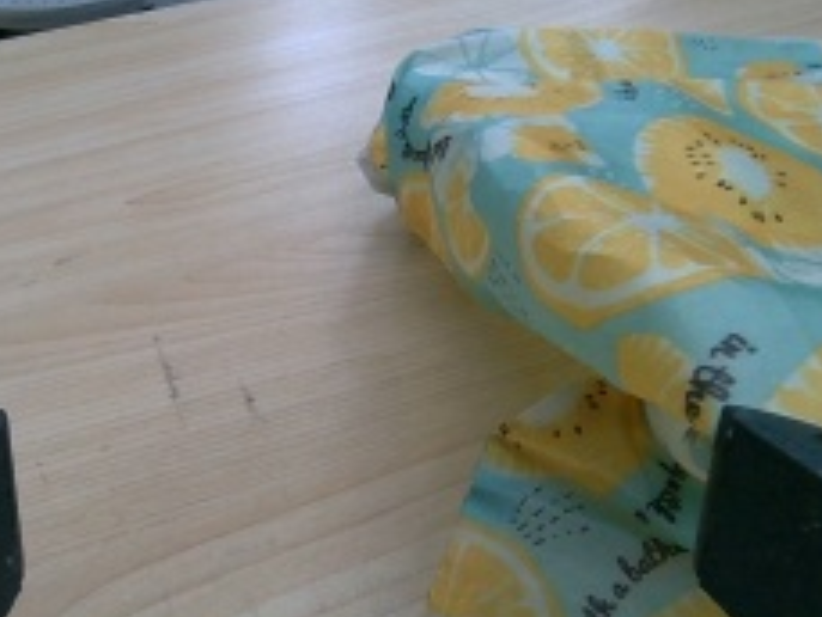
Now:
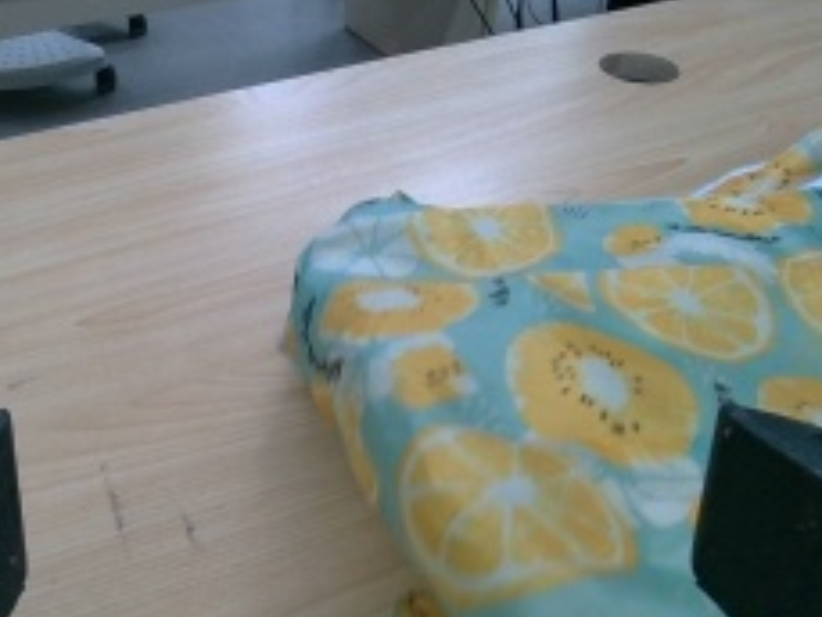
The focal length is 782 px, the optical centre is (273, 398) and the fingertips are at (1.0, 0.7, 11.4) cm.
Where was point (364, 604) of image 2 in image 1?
[450, 473]
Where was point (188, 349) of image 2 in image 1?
[246, 227]
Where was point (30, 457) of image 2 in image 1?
[80, 328]
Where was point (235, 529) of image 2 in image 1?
[299, 400]
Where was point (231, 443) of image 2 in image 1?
[293, 317]
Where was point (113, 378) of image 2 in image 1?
[166, 254]
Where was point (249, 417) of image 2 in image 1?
[315, 293]
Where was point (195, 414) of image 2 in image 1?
[255, 288]
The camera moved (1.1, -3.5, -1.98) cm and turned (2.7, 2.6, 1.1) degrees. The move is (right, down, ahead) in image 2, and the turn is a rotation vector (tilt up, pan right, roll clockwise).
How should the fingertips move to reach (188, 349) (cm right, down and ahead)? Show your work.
Same point in image 1: (246, 227)
Lens distortion: small
With the camera's turn undone = (246, 227) rotated by (-2.7, -2.6, -1.1) degrees = (208, 266)
Disparity in y = 266 - 349 = -83 px
Pixels from centre = 266 - 398 = -132 px
Depth = (focal length · move down - pixels from centre · move ahead) / disparity = (782 · (-3.5) - (-132) · (-1.98)) / (-83) = (-2737 - 261.36) / (-83) = -2998.36 / (-83) = 36.1 cm
Right of the camera = (x - centre x) · depth / focal length = (188 - 273) · 36.1 / 782 = -3.9 cm
Down from the camera = (y - centre y) · depth / focal length = (349 - 398) · 36.1 / 782 = -2.3 cm
Offset = (right, down, depth) - fingertips = (-3.9, -2.3, 36.1) - (1.0, 0.7, 11.4) = (-4.9, -3.0, 24.7) cm
If I closed now, would that point be between the fingertips? no
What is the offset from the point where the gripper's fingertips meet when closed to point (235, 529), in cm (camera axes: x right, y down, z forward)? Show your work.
Same point in image 1: (299, 400)
Lens distortion: small
With the camera's turn undone = (299, 400) rotated by (-2.7, -2.6, -1.1) degrees = (264, 437)
Disparity in y = 437 - 529 = -92 px
Pixels from centre = 437 - 398 = 39 px
Depth = (focal length · move down - pixels from centre · move ahead) / disparity = (782 · (-3.5) - 39 · (-1.98)) / (-92) = (-2737 - (-77.22)) / (-92) = -2659.78 / (-92) = 28.9 cm
Right of the camera = (x - centre x) · depth / focal length = (235 - 273) · 28.9 / 782 = -1.4 cm
Down from the camera = (y - centre y) · depth / focal length = (529 - 398) · 28.9 / 782 = 4.8 cm
Offset = (right, down, depth) - fingertips = (-1.4, 4.8, 28.9) - (1.0, 0.7, 11.4) = (-2.4, 4.1, 17.5) cm
If I closed now, would that point be between the fingertips? no
